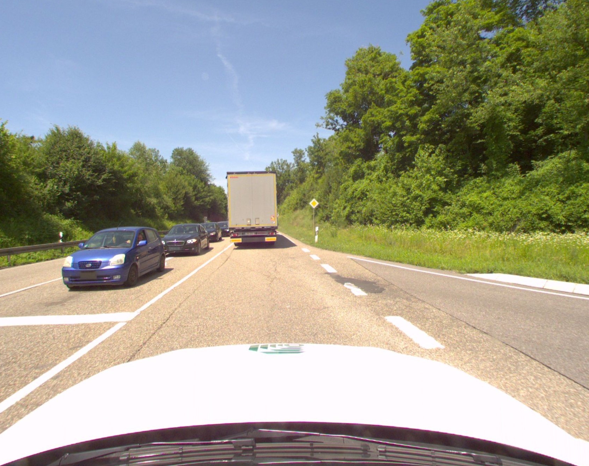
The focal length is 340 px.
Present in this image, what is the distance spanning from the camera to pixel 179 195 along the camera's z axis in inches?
2266

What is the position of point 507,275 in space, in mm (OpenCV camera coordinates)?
(5124, 1005, 8711)

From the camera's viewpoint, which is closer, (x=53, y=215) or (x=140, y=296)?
(x=140, y=296)

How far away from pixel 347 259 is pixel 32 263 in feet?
48.1

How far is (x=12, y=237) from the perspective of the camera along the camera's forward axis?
56.3ft

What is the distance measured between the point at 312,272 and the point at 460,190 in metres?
14.9

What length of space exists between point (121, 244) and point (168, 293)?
339cm

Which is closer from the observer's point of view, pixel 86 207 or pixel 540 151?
pixel 540 151

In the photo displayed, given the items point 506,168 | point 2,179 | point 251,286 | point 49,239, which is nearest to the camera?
point 251,286

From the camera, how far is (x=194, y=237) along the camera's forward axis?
15.3 meters

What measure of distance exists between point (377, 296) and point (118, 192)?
3047cm

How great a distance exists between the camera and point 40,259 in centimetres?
1624

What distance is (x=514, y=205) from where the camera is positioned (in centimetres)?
1789

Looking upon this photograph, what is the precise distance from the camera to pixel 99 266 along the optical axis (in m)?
7.66

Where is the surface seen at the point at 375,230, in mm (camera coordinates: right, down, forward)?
(5246, -171, 22783)

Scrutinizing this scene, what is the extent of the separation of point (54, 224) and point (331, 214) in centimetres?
2235

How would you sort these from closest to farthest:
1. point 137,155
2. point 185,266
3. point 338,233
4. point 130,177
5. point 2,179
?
point 185,266 → point 2,179 → point 338,233 → point 130,177 → point 137,155

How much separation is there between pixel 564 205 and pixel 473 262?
9.18m

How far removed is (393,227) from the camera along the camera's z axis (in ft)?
72.6

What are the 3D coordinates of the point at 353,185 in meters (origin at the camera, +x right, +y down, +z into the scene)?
(4.88, -3.98, 28.82)

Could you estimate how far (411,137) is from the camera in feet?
79.7

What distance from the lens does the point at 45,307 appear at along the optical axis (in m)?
6.32
